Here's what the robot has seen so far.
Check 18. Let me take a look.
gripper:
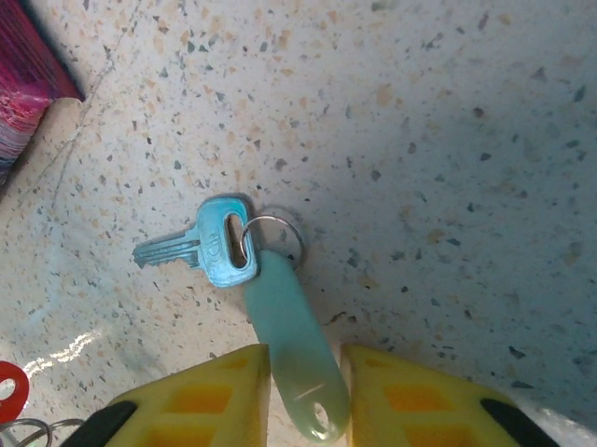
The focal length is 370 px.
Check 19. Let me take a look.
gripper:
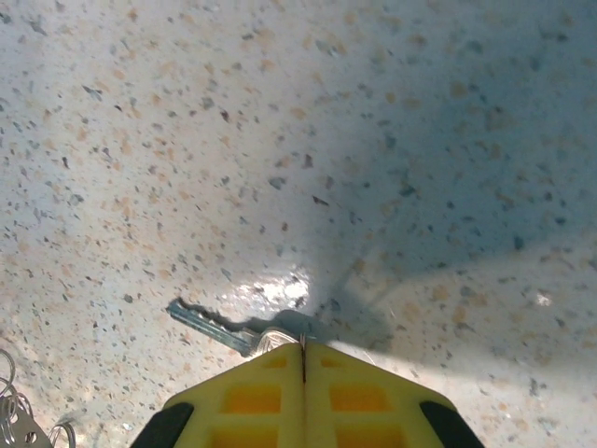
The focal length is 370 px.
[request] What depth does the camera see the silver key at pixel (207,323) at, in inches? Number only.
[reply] 4.5
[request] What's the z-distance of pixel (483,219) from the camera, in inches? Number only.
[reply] 3.1
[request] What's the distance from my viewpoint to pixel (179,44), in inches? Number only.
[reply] 3.5
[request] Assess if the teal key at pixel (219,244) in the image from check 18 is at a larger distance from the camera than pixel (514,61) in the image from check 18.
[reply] Yep.
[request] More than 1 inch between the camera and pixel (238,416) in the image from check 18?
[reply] Yep.
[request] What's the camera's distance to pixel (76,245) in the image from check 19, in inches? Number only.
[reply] 4.9
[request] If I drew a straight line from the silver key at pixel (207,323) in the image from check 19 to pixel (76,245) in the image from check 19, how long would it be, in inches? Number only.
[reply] 2.1
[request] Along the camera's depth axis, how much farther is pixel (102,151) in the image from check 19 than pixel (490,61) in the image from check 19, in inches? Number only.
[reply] 1.5
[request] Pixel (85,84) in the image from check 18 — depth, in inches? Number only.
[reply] 4.6
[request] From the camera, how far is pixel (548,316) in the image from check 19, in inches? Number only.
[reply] 3.2
